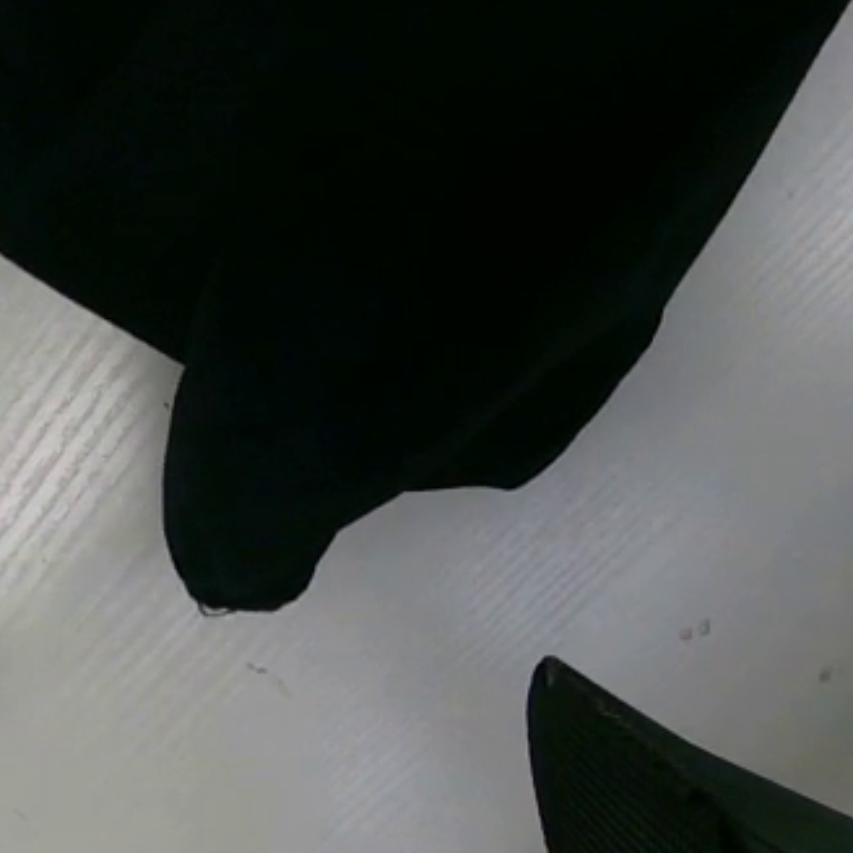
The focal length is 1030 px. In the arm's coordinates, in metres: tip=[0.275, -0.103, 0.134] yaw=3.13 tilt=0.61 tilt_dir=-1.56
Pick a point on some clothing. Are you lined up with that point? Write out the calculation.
Clothing: pixel (396, 178)
Where the gripper would land if lowered straight down: (268, 494)
Gap right in the picture ≈ 0.030 m
Gap up in the picture ≈ 0.076 m
Picture right, in the arm's axes = (cos(yaw), sin(yaw)) = (cos(3.13), sin(3.13)) = (-1.000, 0.012)
Picture up, in the arm's axes = (-sin(yaw), cos(yaw)) = (-0.012, -1.000)
Move = gap right * picture right + gap up * picture up = 0.030 * (-1.000, 0.012) + 0.076 * (-0.012, -1.000) = (-0.031, -0.076) m
Target = tip + move = (0.275, -0.103) + (-0.031, -0.076) = (0.244, -0.179) m
Length of the move = sqrt((-0.031)^2 + (-0.076)^2) = 0.082 m
Lined up (within 0.02 m)? 0.082 >= 0.02, so no
